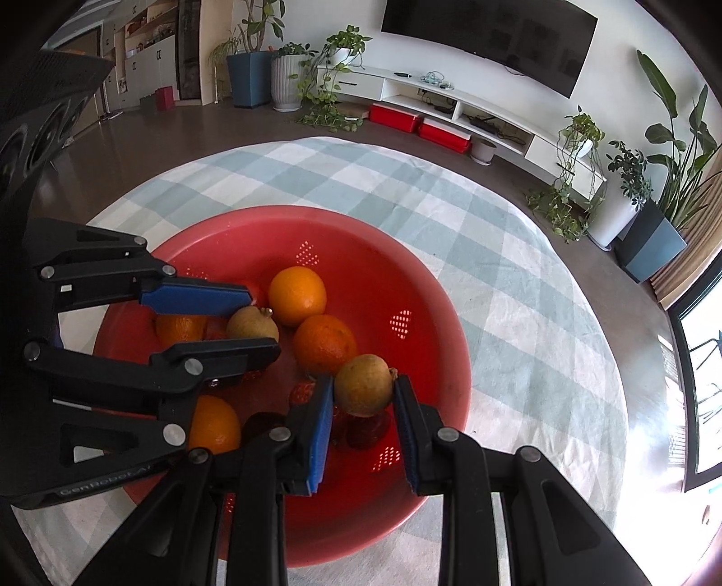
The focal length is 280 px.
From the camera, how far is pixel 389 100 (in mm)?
1420

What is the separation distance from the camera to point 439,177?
34.0 cm

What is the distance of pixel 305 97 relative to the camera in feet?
5.282

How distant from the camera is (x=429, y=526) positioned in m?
0.123

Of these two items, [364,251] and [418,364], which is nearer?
[418,364]

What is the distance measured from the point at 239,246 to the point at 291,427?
0.132 meters

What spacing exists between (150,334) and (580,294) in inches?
16.40

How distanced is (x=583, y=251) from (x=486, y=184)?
2.384ft

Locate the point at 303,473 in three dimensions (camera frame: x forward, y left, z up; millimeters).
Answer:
(66, 16, -44)

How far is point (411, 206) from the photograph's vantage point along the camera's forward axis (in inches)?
11.31

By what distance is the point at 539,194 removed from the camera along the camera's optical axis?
56.46 inches

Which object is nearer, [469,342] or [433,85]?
[469,342]

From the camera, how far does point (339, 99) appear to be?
1656 mm

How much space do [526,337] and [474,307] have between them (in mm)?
56

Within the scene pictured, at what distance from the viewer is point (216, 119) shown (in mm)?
1604

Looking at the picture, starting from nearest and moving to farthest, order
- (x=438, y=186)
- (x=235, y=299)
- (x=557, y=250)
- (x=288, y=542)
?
(x=288, y=542) → (x=235, y=299) → (x=438, y=186) → (x=557, y=250)

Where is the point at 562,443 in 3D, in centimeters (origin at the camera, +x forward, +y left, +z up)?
(15.9, -15.9, -10.4)
